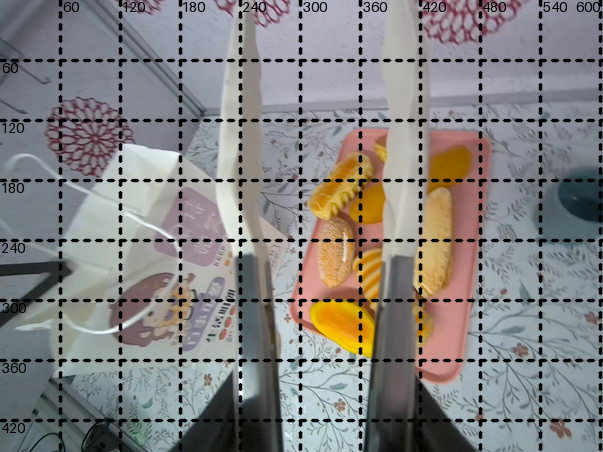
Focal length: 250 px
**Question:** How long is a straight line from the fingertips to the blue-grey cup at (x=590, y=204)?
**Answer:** roughly 16.9 inches

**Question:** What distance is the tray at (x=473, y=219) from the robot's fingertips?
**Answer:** roughly 15.2 inches

